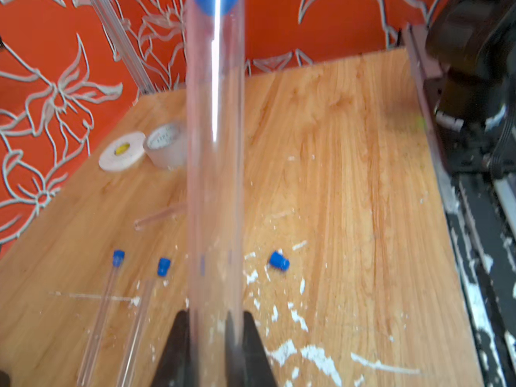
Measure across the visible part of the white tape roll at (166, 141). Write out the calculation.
True span ≈ 9.0 cm
Edge pixels: (164, 124), (166, 168)
Span in the image = sqrt((166 - 164)^2 + (168 - 124)^2) = 44 px
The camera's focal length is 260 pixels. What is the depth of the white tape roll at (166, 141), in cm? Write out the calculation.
Distance = focal length * true span / span in the image = 260 * 9.0 / 44 = 53.2 cm
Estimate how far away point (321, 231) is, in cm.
31.5
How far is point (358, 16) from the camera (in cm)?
57.4
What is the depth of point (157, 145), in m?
0.518
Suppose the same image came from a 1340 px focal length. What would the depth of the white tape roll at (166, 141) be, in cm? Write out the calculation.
Distance = focal length * true span / span in the image = 1340 * 9.0 / 44 = 274.1 cm
